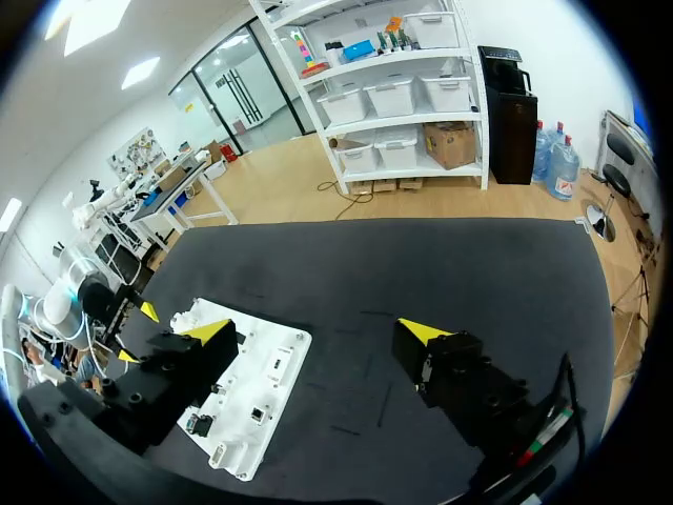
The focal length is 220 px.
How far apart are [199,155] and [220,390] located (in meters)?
3.92

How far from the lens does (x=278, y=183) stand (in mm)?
2292

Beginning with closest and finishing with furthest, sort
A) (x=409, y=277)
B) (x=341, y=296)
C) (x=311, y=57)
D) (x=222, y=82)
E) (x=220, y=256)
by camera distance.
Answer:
(x=409, y=277)
(x=341, y=296)
(x=220, y=256)
(x=311, y=57)
(x=222, y=82)

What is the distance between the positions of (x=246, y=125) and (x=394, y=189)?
2.93 metres

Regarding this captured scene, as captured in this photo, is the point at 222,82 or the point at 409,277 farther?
the point at 222,82

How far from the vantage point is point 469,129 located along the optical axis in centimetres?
102.7

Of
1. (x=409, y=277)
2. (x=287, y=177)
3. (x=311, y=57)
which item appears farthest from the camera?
(x=287, y=177)

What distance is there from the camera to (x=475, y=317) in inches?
8.55

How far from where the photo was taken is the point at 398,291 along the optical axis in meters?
0.29

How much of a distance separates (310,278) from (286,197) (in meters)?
1.77

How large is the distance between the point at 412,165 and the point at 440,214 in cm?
40.2

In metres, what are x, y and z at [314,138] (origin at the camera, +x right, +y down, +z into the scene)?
(-0.138, -1.526, 2.884)

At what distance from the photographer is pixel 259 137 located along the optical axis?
10.884 ft

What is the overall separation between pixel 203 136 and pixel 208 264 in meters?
4.13

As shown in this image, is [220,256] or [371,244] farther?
[220,256]

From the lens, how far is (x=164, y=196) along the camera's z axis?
1.44m

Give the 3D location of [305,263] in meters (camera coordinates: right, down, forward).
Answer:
(-0.034, 0.030, 0.391)

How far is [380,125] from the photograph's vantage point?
3.986 ft

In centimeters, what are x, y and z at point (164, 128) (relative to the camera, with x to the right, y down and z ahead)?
(-288.7, -212.2, 281.3)

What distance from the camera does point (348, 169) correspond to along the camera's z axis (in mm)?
1606

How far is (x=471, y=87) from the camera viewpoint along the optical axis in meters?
0.79

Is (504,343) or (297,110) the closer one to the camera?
(504,343)

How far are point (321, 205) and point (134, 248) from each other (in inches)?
111.32
